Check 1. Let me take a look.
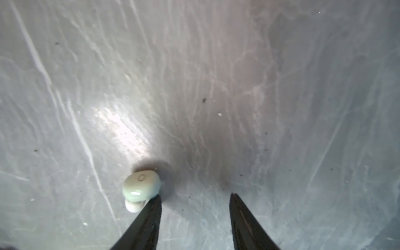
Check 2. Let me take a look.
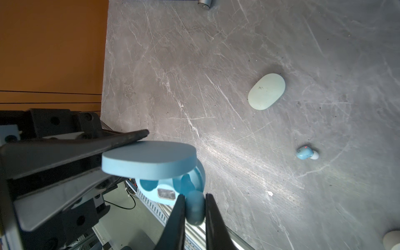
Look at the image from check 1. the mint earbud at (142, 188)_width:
1.9 cm.
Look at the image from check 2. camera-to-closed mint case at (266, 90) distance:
22.1 cm.
